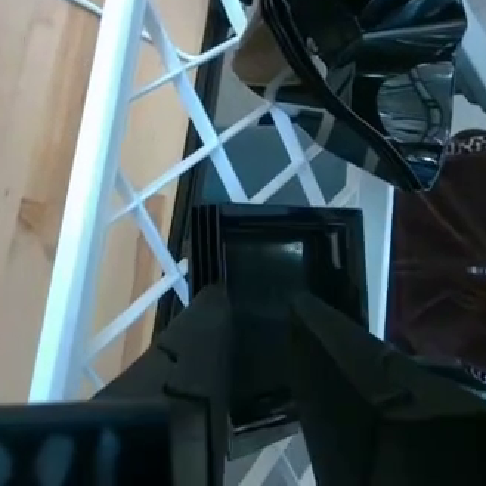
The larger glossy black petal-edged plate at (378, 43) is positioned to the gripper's right.
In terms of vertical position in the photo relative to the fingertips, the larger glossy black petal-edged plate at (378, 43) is further up.
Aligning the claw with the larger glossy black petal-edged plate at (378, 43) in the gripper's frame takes 43 mm right and 58 mm up.
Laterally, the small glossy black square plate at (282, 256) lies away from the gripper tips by 8 mm right.
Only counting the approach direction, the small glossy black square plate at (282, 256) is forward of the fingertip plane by 32 mm.
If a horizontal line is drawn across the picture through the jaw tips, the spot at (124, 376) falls below it.
